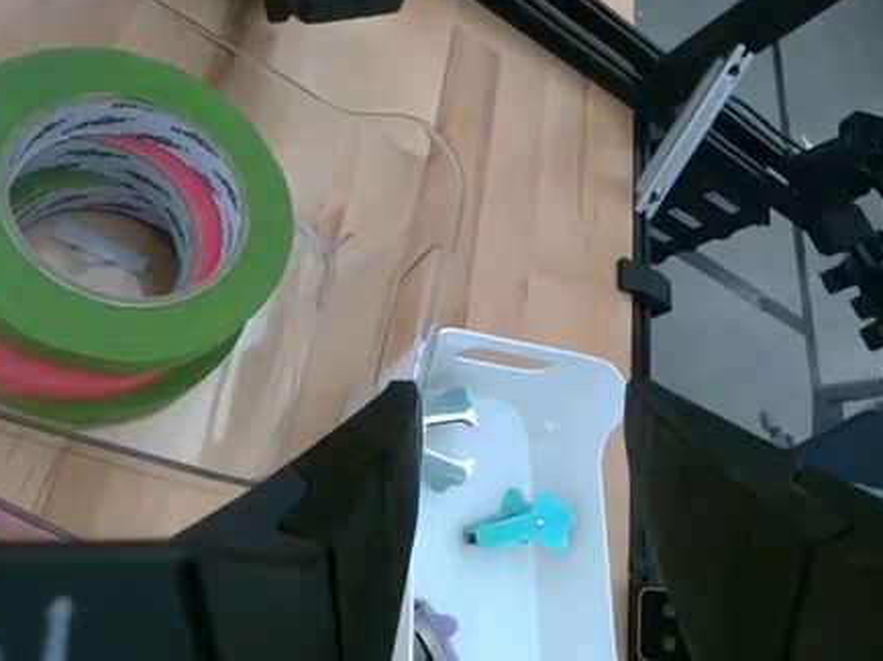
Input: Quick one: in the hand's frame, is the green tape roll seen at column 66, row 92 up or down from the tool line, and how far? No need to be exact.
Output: up 5 centimeters
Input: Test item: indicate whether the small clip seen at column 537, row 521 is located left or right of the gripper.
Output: right
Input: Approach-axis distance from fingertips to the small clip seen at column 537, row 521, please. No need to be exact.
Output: around 20 centimeters
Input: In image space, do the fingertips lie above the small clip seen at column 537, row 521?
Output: yes
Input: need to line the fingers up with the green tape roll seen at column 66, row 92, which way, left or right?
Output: left
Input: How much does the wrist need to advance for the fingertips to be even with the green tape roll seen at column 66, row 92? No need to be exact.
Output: around 15 centimeters
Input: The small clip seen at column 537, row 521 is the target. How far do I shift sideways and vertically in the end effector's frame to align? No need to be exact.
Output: right 3 centimeters; down 18 centimeters
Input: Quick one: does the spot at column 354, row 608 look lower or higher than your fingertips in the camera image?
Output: lower
